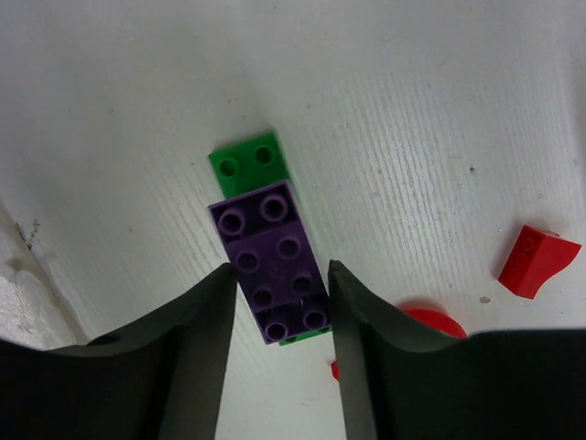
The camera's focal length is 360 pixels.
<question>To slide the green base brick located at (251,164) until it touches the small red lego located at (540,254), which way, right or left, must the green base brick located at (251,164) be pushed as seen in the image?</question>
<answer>right</answer>
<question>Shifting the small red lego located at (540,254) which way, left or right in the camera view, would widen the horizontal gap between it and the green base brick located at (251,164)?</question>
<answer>right</answer>
